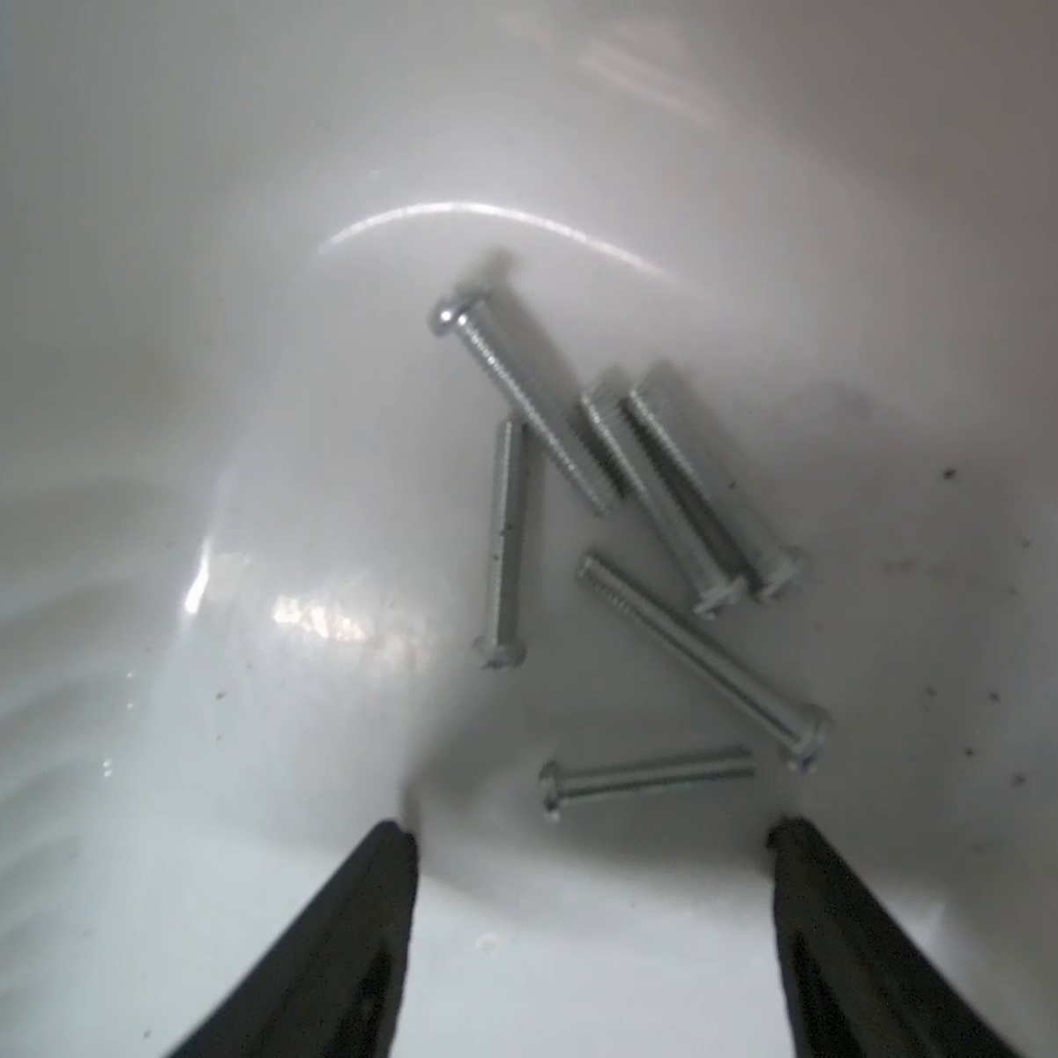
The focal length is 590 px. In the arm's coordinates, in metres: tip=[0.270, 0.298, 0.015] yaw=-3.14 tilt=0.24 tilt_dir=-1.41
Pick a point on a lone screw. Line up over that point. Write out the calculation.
Lone screw: pixel (502, 540)
Spot straight below the gripper: (561, 850)
Error right in the picture ≈ -0.009 m
Error up in the picture ≈ 0.049 m
Picture right, in the arm's axes = (cos(yaw), sin(yaw)) = (cos(-3.14), sin(-3.14)) = (-1.000, -0.002)
Picture up, in the arm's axes = (-sin(yaw), cos(yaw)) = (0.002, -1.000)
Move = error right × picture right + error up × picture up = -0.009 × (-1.000, -0.002) + 0.049 × (0.002, -1.000) = (0.009, -0.049) m
Target = tip + move = (0.270, 0.298) + (0.009, -0.049) = (0.279, 0.249) m
Length of the move = √(0.009² + (-0.049)²) = 0.050 m
Lined up already (within 0.02 m)? 0.050 ≥ 0.02, so no
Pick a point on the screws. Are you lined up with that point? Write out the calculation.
Screws: pixel (698, 648)
Spot straight below the gripper: (561, 850)
Error right in the picture ≈ 0.020 m
Error up in the picture ≈ 0.034 m
Picture right, in the arm's axes = (cos(yaw), sin(yaw)) = (cos(-3.14), sin(-3.14)) = (-1.000, -0.002)
Picture up, in the arm's axes = (-sin(yaw), cos(yaw)) = (0.002, -1.000)
Move = error right × picture right + error up × picture up = 0.020 × (-1.000, -0.002) + 0.034 × (0.002, -1.000) = (-0.020, -0.034) m
Target = tip + move = (0.270, 0.298) + (-0.020, -0.034) = (0.250, 0.264) m
Length of the move = √((-0.020)² + (-0.034)²) = 0.039 m
Lined up (within 0.02 m)? 0.039 ≥ 0.02, so no
